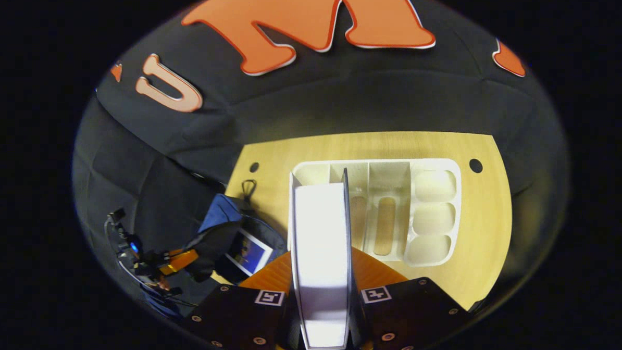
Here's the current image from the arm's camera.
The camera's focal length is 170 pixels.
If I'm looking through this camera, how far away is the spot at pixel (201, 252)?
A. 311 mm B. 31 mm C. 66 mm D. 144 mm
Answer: A
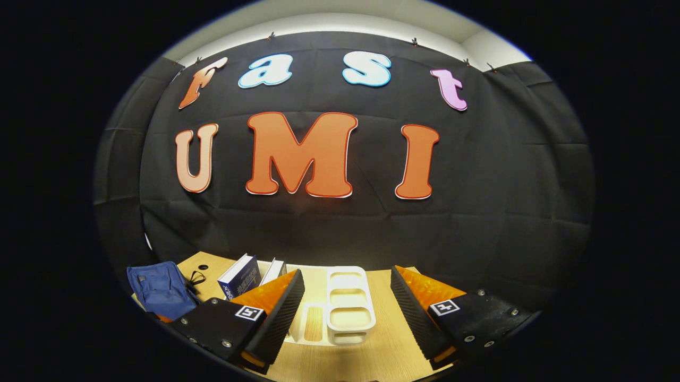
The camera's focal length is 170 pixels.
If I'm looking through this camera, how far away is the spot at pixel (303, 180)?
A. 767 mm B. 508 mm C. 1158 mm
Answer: B
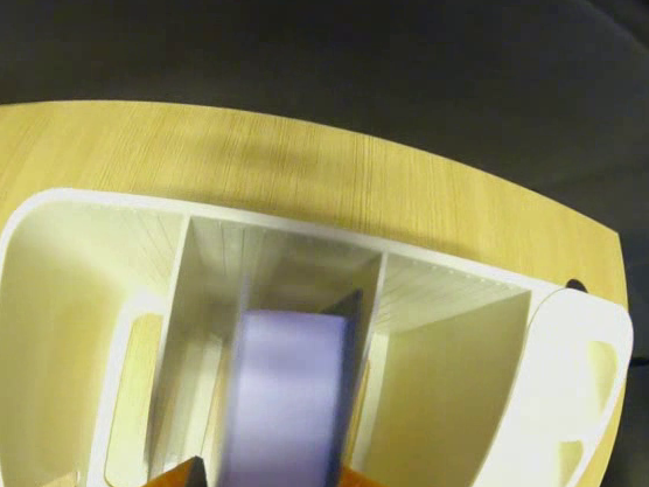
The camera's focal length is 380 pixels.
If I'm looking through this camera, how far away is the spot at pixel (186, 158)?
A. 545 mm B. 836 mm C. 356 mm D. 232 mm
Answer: C
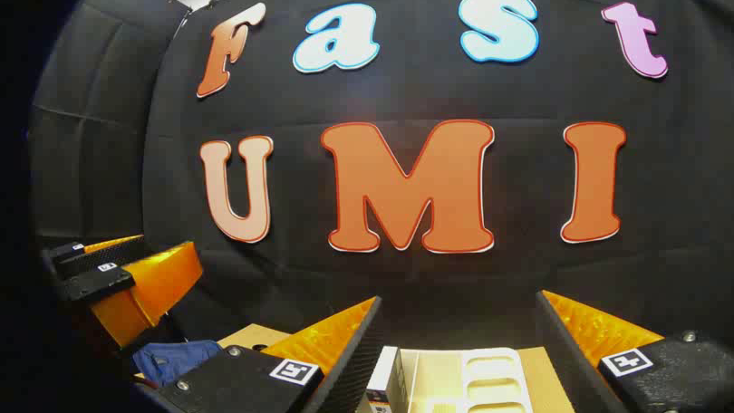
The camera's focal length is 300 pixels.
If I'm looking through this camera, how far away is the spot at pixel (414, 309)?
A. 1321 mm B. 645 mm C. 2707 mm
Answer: B
